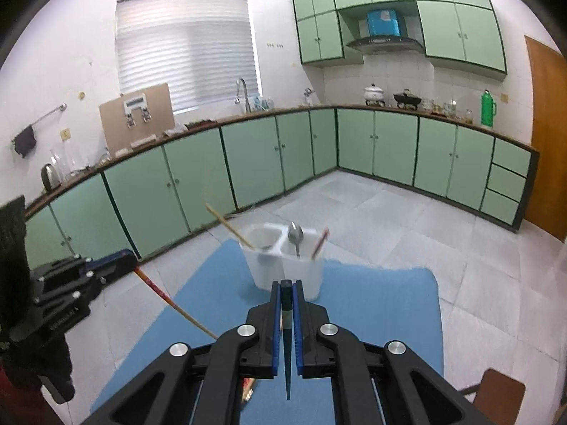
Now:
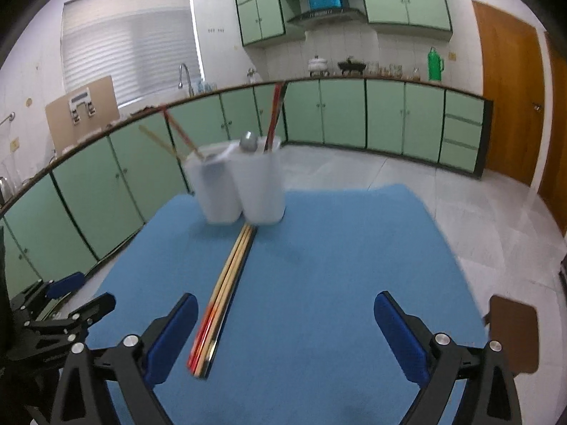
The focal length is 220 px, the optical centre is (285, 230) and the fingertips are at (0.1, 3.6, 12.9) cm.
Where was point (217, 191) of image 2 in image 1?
[268, 270]
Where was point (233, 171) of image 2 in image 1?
[283, 263]
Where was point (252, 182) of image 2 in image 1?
[297, 273]
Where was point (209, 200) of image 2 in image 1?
[260, 274]
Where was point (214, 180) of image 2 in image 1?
[266, 264]
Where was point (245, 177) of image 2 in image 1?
[292, 268]
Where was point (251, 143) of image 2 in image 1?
[297, 234]
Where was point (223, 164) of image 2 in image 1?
[276, 257]
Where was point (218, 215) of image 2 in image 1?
[265, 284]
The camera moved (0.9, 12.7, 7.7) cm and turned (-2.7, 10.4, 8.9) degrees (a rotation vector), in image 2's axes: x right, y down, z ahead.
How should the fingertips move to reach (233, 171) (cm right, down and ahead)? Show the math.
Same point in image 1: (283, 263)
Lens distortion: small
Corrected for the turn = (283, 263) rotated by (2.7, -10.4, -8.9) degrees = (247, 256)
Parallax in y = 256 − 171 = 85 px
Pixels from centre = 256 − 230 = 26 px
Depth = (focal length × move down − pixels from centre × move ahead) / parallax = (220 × 12.7 − 26 × 7.7) / 85 = (2794 − 200.2) / 85 = 2593.8 / 85 = 30.5 cm
Right of the camera ≈ -7.6 cm
Down from the camera ≈ -8.5 cm
Offset = (right, down, depth) − fingertips = (-7.6, -8.5, 30.5) − (0.1, 3.6, 12.9) = (-7.7, -12.1, 17.6) cm
If I closed now, would that point be between the fingertips? no
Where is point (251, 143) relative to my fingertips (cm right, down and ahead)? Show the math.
Same point in image 1: (297, 234)
Lens distortion: too large to triangulate
Estimated depth ≈ 32.3 cm
Right of the camera ≈ -5.4 cm
Down from the camera ≈ -13.7 cm
Offset = (right, down, depth) − fingertips = (-5.4, -13.7, 32.3) − (0.1, 3.6, 12.9) = (-5.5, -17.3, 19.4) cm
If I closed now, would that point be between the fingertips? no
